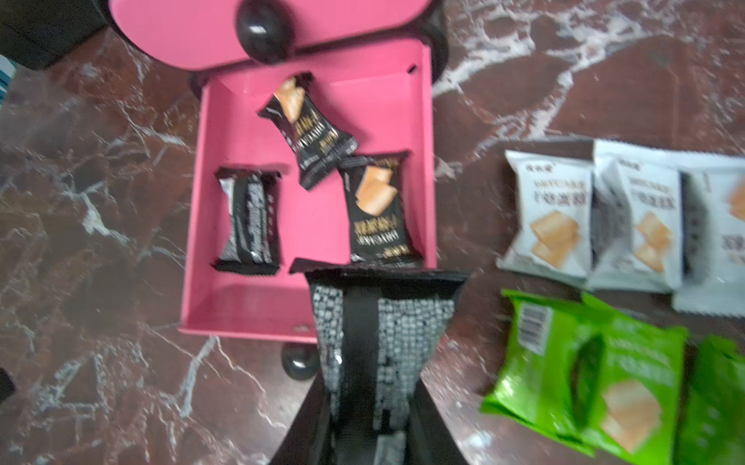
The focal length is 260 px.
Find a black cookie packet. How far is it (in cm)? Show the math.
Position in the image: (322, 144)
Edges: (278, 88), (333, 169)
Apparent size = sqrt((333 - 278)^2 + (169 - 88)^2) = 98 px
True size: about 6.8 cm
Depth = focal length * true size / apparent size = 260 * 6.8 / 98 = 18.0 cm
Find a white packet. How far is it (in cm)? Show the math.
Position in the image: (549, 250)
Edges: (542, 276), (553, 156)
Apparent size = sqrt((553 - 542)^2 + (276 - 156)^2) = 121 px
True size: about 7.2 cm
Depth = focal length * true size / apparent size = 260 * 7.2 / 121 = 15.5 cm
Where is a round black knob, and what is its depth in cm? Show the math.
Position in the image: (265, 31)
Edges: (236, 32), (293, 32)
Apparent size = 293 - 236 = 57 px
True size: about 2.8 cm
Depth = focal length * true size / apparent size = 260 * 2.8 / 57 = 12.8 cm
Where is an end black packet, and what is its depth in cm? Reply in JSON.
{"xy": [371, 173], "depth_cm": 18.3}
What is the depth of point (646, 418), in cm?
13.6
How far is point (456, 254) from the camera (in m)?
0.187
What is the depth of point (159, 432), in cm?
21.1
